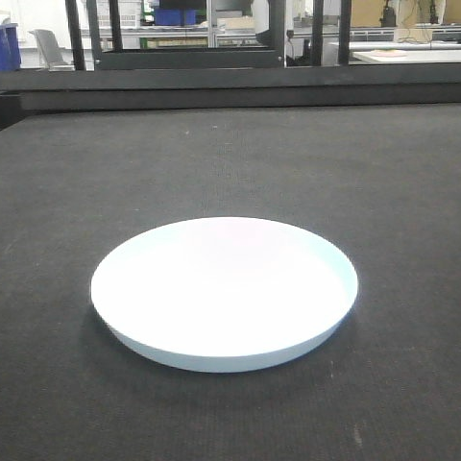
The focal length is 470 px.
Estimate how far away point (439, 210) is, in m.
0.486
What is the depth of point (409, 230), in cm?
44.4
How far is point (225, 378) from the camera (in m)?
0.265
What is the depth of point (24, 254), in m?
0.416
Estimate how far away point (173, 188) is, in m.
0.562
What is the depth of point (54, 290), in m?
0.357
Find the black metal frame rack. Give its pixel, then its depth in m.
(118, 58), 1.752 m
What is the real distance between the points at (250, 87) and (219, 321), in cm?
77.1
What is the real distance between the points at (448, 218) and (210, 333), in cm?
29.8
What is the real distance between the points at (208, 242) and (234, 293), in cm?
8.7
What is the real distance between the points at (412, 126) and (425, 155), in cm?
16.3
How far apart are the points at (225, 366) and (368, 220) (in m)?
0.265
